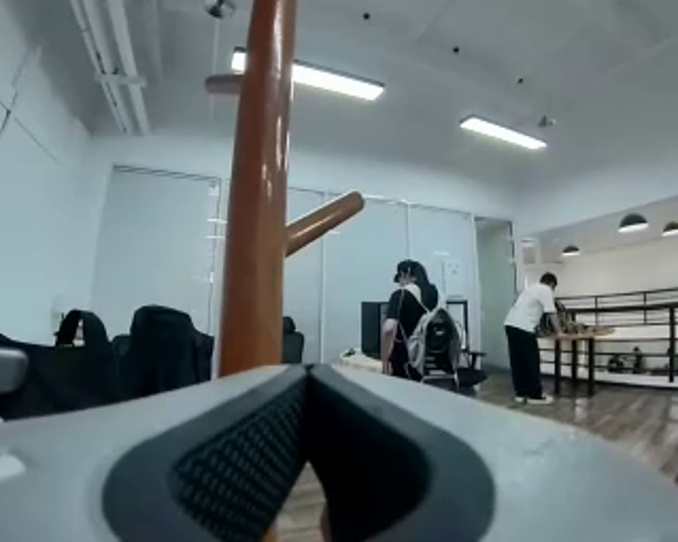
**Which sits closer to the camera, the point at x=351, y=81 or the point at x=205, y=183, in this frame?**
point at x=351, y=81

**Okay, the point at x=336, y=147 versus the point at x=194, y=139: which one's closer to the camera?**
point at x=194, y=139

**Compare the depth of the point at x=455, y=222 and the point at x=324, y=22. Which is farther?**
point at x=455, y=222

